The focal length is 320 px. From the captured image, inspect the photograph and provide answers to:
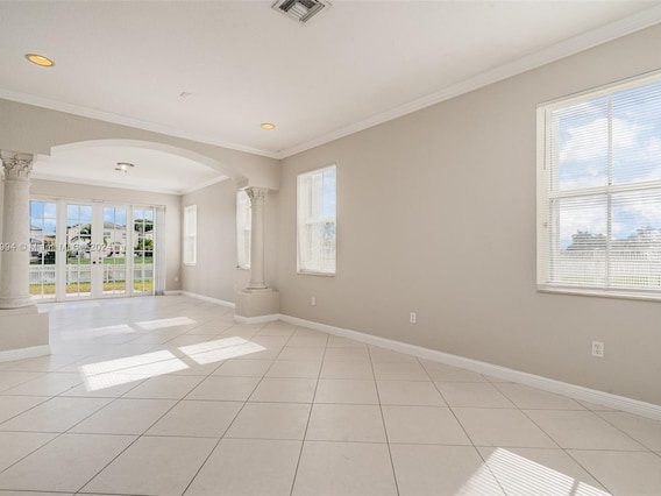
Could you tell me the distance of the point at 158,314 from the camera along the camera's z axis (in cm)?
594

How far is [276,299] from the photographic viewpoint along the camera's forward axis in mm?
5514

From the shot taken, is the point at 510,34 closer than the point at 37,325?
Yes

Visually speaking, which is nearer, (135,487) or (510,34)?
(135,487)

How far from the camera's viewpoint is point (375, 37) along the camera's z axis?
2487 millimetres

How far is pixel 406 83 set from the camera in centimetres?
317

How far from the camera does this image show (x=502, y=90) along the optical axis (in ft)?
9.56

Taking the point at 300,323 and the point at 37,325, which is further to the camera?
the point at 300,323

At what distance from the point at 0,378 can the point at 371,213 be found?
13.0ft

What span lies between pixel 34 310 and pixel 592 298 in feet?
17.7

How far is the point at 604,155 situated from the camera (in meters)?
2.42

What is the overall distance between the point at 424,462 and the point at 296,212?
13.2ft

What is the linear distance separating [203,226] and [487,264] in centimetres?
667

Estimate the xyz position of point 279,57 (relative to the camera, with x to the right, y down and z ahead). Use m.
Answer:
(-0.43, -1.62, 2.75)

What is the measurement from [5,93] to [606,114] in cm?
550

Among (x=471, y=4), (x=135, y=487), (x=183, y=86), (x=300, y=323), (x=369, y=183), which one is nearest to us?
(x=135, y=487)

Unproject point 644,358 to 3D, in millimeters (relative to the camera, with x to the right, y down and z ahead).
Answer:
(2165, 759, 2200)

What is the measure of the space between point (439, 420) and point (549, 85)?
9.09 feet

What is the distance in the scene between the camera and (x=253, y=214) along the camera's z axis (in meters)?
5.50

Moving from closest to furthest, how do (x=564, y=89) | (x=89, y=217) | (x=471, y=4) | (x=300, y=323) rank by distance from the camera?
(x=471, y=4)
(x=564, y=89)
(x=300, y=323)
(x=89, y=217)

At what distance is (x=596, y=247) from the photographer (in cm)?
246

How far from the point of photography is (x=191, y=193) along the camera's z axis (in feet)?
27.7

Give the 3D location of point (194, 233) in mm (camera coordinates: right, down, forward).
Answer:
(-3476, -374, 8357)
